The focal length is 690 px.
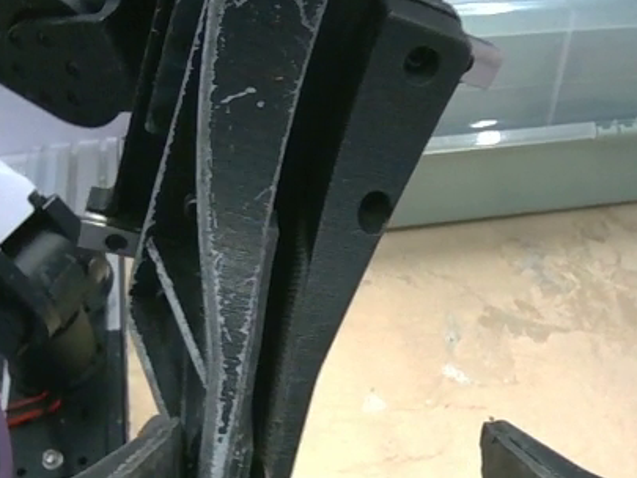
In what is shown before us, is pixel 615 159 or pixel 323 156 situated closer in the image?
pixel 323 156

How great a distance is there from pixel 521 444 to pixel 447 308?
459 mm

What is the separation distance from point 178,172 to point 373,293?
433 mm

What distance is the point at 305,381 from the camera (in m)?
0.144

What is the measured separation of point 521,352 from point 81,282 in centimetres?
33.4

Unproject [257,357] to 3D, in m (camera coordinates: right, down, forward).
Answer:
(-0.013, 0.025, 0.141)

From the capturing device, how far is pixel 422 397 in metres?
0.507

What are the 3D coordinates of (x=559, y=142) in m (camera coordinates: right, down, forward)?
(0.199, -0.079, 0.564)

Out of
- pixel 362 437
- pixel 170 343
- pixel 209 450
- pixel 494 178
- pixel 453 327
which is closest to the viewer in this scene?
pixel 209 450

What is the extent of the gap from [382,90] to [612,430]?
1.407 ft

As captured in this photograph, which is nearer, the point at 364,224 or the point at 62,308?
the point at 364,224

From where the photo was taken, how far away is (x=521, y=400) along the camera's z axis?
0.503 m

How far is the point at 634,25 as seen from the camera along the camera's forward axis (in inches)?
20.73

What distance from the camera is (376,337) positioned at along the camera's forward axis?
55.1cm

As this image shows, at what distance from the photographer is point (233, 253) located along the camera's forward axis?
0.140m

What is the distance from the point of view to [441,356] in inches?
21.06

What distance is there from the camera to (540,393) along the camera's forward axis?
506mm

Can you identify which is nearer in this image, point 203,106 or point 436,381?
point 203,106

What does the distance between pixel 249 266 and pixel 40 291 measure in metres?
0.317

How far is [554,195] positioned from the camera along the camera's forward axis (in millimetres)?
634

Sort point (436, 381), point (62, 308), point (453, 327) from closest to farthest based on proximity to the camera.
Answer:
point (62, 308), point (436, 381), point (453, 327)

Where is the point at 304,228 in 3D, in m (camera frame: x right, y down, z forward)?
(-0.003, -0.002, 0.150)

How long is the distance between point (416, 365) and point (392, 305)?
64 mm
